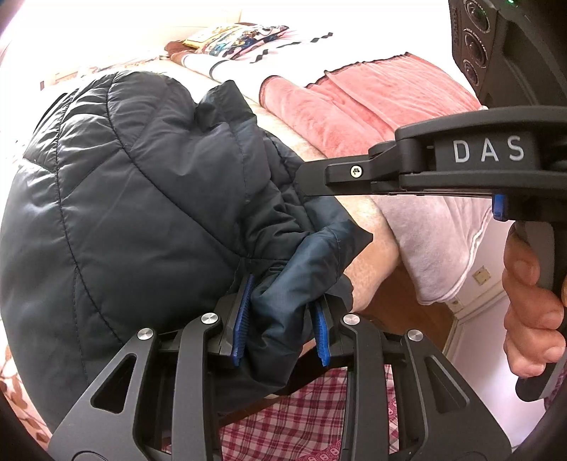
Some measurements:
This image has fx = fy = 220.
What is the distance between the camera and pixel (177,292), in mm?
Roughly 94 mm from the viewpoint.
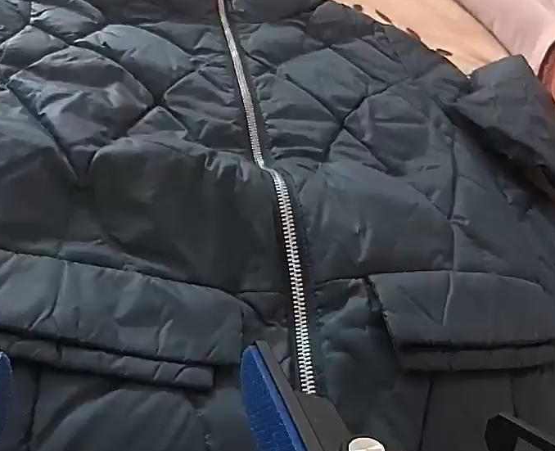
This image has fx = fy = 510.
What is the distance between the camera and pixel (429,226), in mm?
Roughly 301 mm from the viewpoint.
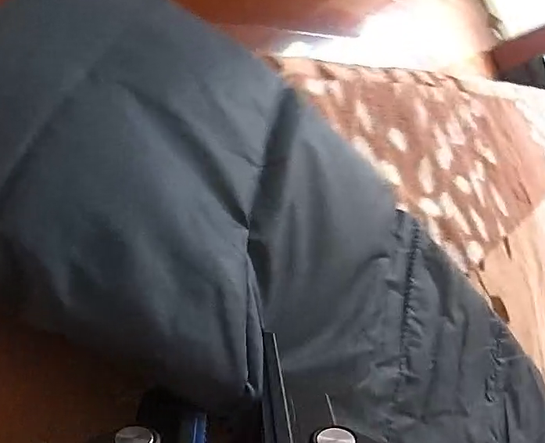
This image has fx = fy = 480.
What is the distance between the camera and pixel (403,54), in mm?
Roughly 1702 mm from the viewpoint.
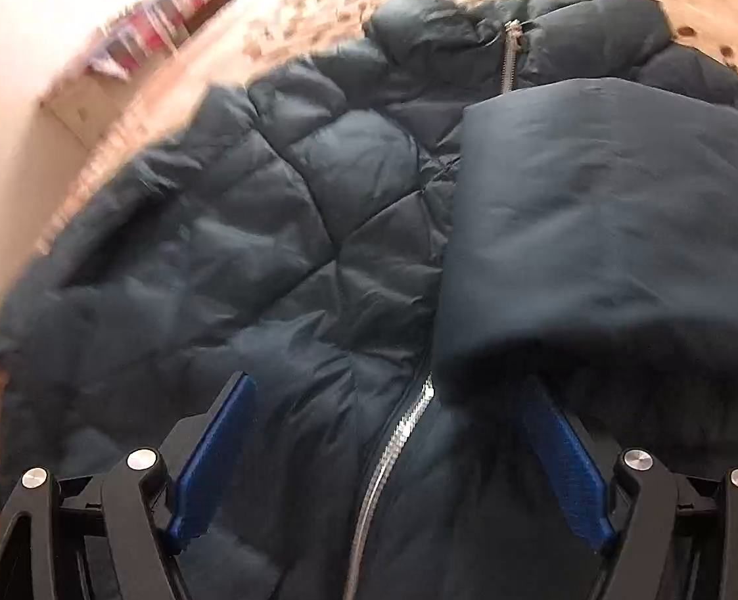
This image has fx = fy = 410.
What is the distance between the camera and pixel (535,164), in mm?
Roughly 127 mm from the viewpoint.
